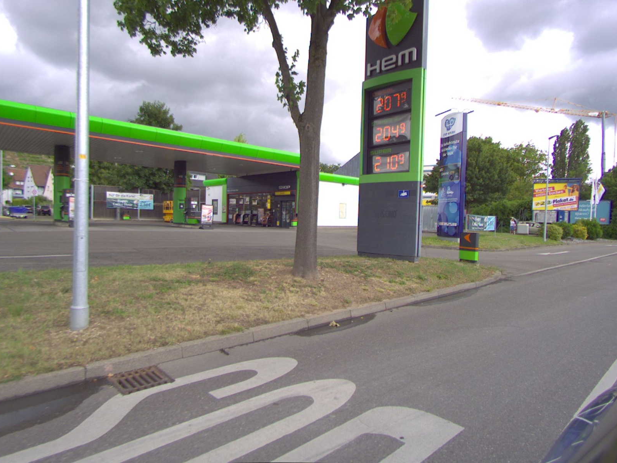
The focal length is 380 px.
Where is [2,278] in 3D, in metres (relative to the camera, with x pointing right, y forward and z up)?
(-4.90, 5.80, -0.73)

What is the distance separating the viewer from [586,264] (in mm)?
16217

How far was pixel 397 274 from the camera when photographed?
9166 millimetres

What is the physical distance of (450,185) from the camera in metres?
23.6

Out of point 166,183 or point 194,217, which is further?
point 166,183

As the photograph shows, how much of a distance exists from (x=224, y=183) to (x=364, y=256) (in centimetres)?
2731

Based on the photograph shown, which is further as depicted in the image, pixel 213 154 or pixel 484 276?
pixel 213 154

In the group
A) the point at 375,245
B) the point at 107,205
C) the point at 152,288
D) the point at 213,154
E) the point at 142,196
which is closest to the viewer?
the point at 152,288

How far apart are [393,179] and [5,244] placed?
11282mm

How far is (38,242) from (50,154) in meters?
17.4

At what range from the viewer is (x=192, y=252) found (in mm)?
11337

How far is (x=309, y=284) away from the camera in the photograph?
23.6 feet

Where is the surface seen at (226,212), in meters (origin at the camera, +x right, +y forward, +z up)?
(-7.91, 36.39, 1.78)

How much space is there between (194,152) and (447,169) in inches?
610

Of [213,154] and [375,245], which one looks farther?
[213,154]

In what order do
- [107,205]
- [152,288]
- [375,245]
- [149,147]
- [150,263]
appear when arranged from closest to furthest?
[152,288] → [150,263] → [375,245] → [149,147] → [107,205]

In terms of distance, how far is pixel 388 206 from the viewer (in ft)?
38.2

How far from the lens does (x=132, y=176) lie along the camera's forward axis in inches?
1577

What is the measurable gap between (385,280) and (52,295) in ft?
20.3

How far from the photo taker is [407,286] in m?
8.26

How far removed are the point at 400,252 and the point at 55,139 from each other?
18965 mm

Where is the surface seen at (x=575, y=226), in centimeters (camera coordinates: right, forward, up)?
(2681, 4066, 49)

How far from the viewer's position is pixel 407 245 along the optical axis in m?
11.4
